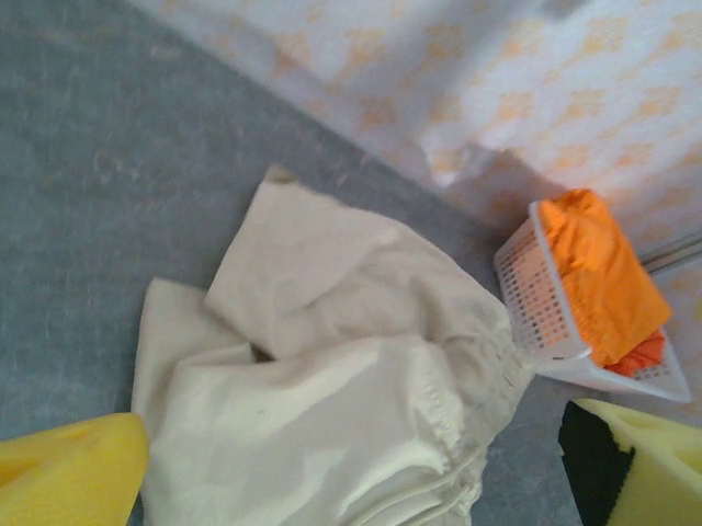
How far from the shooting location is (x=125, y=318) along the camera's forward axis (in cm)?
30.9

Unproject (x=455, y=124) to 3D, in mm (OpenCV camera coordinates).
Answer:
(158, -201, 618)

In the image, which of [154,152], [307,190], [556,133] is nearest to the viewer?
[154,152]

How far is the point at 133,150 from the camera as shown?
376mm

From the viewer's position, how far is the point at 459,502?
1.243 feet

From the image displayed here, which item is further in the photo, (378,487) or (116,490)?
(378,487)

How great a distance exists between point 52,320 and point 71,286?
0.089ft

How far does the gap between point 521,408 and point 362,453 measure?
32.8 centimetres

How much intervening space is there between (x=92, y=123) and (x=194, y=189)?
0.318 feet

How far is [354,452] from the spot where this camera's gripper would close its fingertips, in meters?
0.247

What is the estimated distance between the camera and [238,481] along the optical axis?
0.270 meters

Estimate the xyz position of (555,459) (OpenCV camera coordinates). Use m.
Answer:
(0.274, 0.256, 0.558)

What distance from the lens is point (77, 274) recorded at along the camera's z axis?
0.992 feet

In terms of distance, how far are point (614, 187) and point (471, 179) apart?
0.242 m

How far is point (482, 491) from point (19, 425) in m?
0.417

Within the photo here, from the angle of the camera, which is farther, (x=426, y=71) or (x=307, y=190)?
(x=426, y=71)

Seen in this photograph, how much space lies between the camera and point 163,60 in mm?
447

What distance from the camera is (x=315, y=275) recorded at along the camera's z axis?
15.27 inches

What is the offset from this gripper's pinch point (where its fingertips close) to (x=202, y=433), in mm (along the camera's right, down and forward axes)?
(-89, 69, 170)

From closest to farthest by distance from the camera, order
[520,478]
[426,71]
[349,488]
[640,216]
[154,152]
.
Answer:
1. [349,488]
2. [154,152]
3. [520,478]
4. [426,71]
5. [640,216]

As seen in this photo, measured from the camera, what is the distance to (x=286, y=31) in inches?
20.39

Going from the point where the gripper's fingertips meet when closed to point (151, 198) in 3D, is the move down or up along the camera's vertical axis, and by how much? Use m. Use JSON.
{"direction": "up", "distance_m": 0.090}

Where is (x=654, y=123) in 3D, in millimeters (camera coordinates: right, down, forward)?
(438, -200, 607)

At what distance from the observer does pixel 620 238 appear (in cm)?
73.8

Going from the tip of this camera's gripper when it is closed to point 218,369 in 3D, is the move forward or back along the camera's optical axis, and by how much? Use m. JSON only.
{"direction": "forward", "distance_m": 0.192}

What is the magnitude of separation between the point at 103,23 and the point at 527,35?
467mm

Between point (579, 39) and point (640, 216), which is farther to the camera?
point (640, 216)
